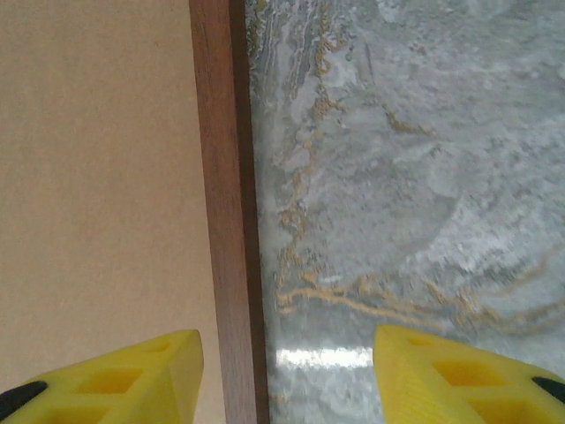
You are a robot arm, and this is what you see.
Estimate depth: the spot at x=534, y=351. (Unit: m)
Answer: 0.127 m
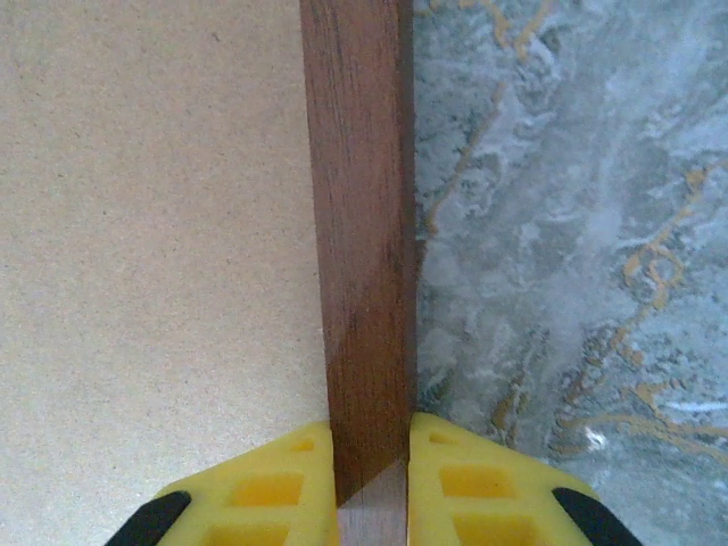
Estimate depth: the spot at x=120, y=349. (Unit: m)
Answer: 0.112 m
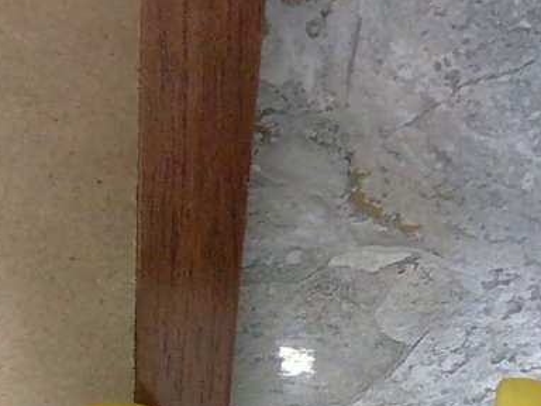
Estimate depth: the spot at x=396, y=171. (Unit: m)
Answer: 0.094 m
